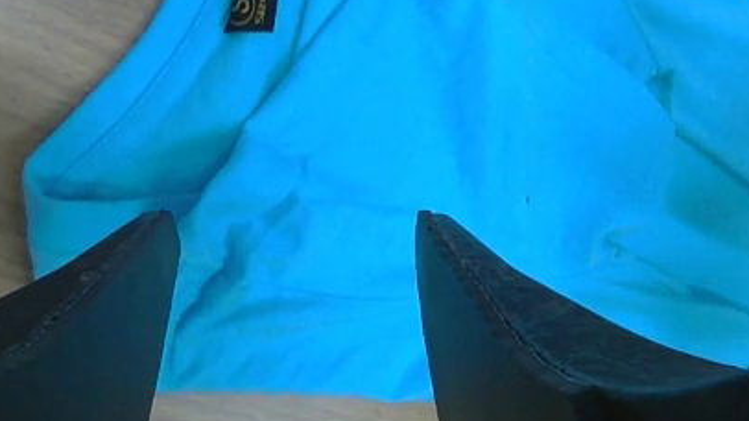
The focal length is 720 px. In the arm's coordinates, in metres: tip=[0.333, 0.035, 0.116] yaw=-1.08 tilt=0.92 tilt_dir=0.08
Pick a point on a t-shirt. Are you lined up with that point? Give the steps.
T-shirt: pixel (432, 8)
Going straight down, the gripper lands at: (168, 177)
Error right in the image ~ 0.097 m
Error up in the image ~ 0.058 m
Image right, in the arm's axes = (cos(yaw), sin(yaw)) = (cos(-1.08), sin(-1.08)) = (0.471, -0.882)
Image up, in the arm's axes = (-sin(yaw), cos(yaw)) = (0.882, 0.471)
Move = error right * image right + error up * image up = 0.097 * (0.471, -0.882) + 0.058 * (0.882, 0.471) = (0.097, -0.058) m
Target = tip + move = (0.333, 0.035) + (0.097, -0.058) = (0.430, -0.023) m
Length of the move = sqrt(0.097**2 + (-0.058)**2) = 0.113 m
Lined up (within 0.02 m)? 0.113 >= 0.02, so no
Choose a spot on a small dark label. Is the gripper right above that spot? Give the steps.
Small dark label: pixel (255, 2)
Going straight down, the gripper lands at: (168, 177)
Error right in the image ~ 0.028 m
Error up in the image ~ 0.057 m
Image right, in the arm's axes = (cos(yaw), sin(yaw)) = (cos(-1.08), sin(-1.08)) = (0.471, -0.882)
Image up, in the arm's axes = (-sin(yaw), cos(yaw)) = (0.882, 0.471)
Move = error right * image right + error up * image up = 0.028 * (0.471, -0.882) + 0.057 * (0.882, 0.471) = (0.063, 0.002) m
Target = tip + move = (0.333, 0.035) + (0.063, 0.002) = (0.396, 0.037) m
Length of the move = sqrt(0.063**2 + 0.002**2) = 0.063 m
Lined up (within 0.02 m)? 0.063 >= 0.02, so no
